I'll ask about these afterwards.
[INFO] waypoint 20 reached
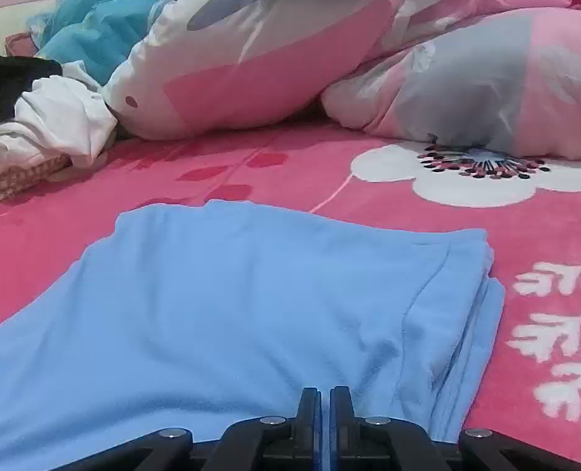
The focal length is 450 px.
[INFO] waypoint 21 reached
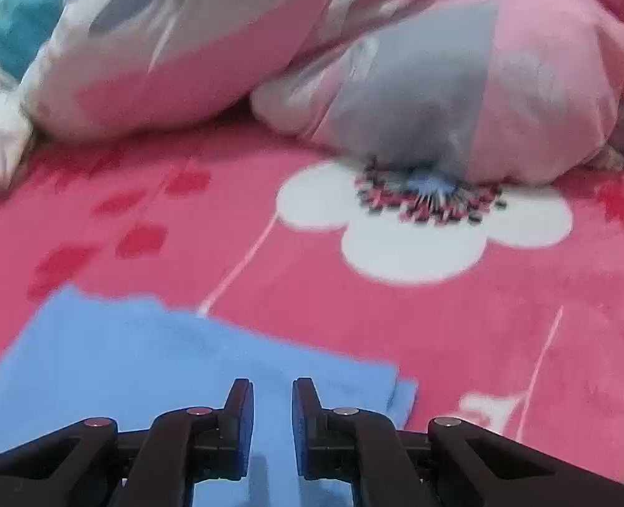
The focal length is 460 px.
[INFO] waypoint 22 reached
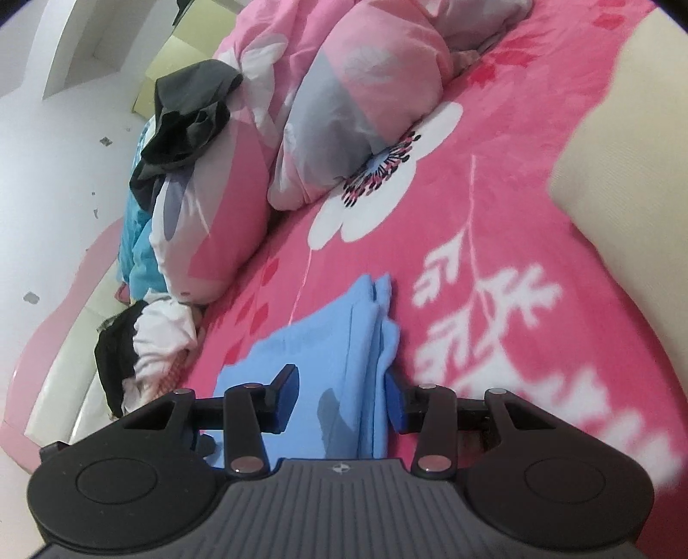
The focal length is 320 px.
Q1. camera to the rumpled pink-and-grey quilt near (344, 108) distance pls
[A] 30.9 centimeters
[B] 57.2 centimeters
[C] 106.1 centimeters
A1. [A]

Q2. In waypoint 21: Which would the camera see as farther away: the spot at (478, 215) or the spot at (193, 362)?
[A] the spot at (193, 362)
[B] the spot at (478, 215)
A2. [B]

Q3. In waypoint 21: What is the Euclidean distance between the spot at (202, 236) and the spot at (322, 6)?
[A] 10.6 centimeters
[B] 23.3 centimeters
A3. [B]

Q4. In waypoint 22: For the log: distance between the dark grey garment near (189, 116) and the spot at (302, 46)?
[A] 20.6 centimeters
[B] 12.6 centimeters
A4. [A]

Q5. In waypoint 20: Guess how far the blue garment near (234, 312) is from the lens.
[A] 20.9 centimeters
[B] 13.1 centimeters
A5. [A]

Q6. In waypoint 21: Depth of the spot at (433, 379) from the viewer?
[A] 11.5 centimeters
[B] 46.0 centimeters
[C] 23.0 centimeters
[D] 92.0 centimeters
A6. [C]

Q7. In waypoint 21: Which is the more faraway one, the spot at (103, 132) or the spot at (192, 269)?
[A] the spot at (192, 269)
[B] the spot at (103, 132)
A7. [B]

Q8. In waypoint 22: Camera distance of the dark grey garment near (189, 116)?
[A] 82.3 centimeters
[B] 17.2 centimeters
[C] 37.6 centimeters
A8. [C]

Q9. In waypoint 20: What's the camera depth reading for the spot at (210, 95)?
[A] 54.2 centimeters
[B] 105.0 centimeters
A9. [A]

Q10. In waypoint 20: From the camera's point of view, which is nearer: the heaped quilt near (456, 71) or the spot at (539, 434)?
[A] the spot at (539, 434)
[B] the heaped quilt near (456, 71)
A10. [A]

